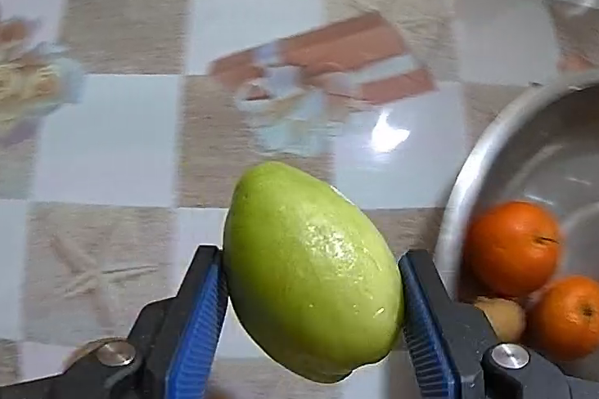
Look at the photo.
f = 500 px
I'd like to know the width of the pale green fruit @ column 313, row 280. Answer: Looks like 3.7 centimeters.
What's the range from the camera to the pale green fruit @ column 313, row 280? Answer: About 9.9 centimeters.
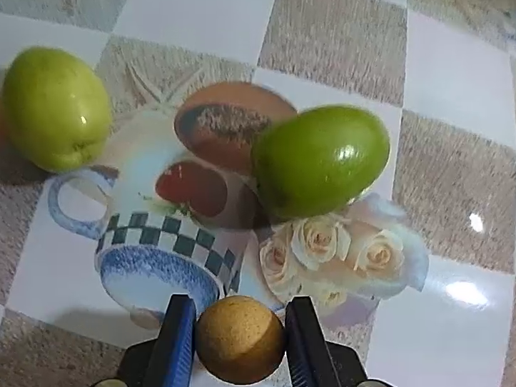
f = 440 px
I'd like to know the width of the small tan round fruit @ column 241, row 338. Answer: Looks like 2.3 centimeters.
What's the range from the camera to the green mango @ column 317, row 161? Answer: About 13.4 centimeters.
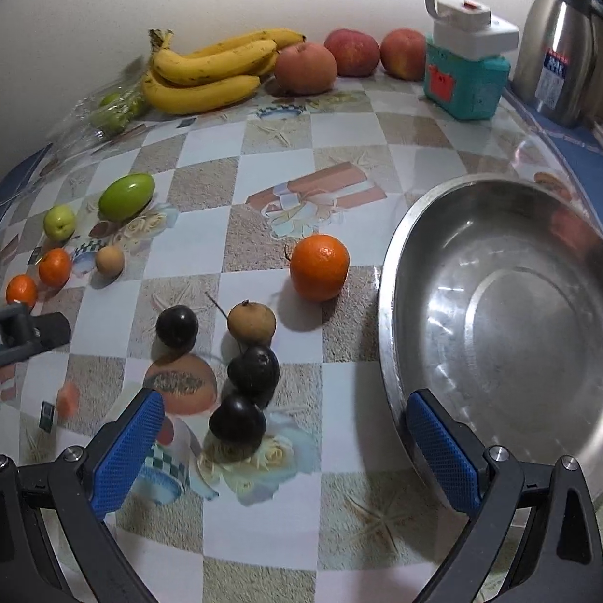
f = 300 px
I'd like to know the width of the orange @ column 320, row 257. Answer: Looks like 3.0 centimeters.
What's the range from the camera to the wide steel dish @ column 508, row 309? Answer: About 15.2 centimeters.
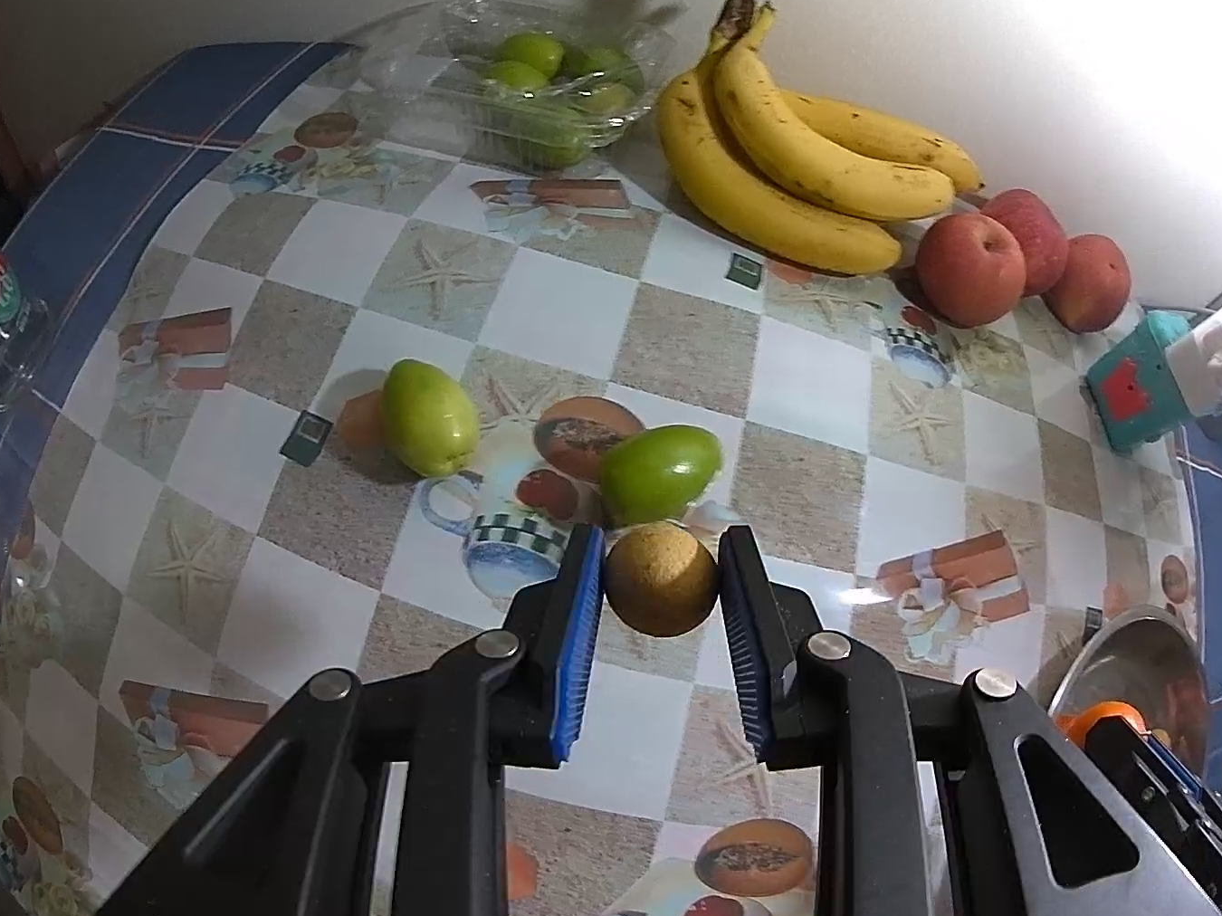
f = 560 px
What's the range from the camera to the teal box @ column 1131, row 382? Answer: About 28.6 centimeters.
